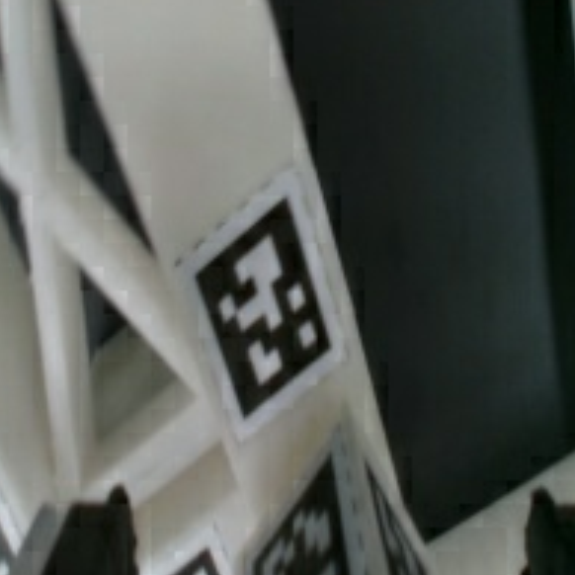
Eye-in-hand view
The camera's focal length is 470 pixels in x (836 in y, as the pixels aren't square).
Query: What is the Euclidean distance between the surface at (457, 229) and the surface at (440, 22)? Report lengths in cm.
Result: 4.9 centimeters
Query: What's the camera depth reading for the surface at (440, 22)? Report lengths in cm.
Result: 17.9 centimeters
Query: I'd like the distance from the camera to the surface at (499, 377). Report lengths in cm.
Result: 21.4 centimeters
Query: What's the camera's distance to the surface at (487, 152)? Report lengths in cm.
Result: 19.1 centimeters
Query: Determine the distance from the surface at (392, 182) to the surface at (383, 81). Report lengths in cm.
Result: 2.4 centimeters
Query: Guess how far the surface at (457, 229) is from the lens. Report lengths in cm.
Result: 19.7 centimeters
